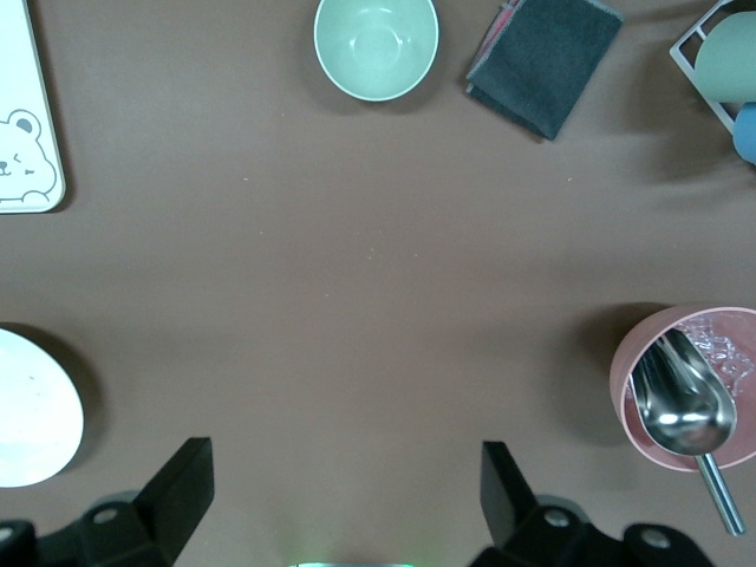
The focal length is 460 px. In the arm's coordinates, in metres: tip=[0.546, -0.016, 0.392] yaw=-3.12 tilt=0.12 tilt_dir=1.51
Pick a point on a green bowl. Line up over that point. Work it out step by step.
Green bowl: at (376, 46)
Going straight down, the gripper lands at: (371, 261)
Gap right in the picture ≈ 0.009 m
Gap up in the picture ≈ 0.228 m
Picture right, in the arm's axes = (cos(yaw), sin(yaw)) = (cos(-3.12), sin(-3.12)) = (-1.000, -0.022)
Picture up, in the arm's axes = (-sin(yaw), cos(yaw)) = (0.022, -1.000)
Move = gap right × picture right + gap up × picture up = 0.009 × (-1.000, -0.022) + 0.228 × (0.022, -1.000) = (-0.004, -0.228) m
Target = tip + move = (0.546, -0.016) + (-0.004, -0.228) = (0.542, -0.244) m
Distance to move = √((-0.004)² + (-0.228)²) = 0.228 m
Lined up before moving (within 0.02 m)? 0.228 ≥ 0.02, so no
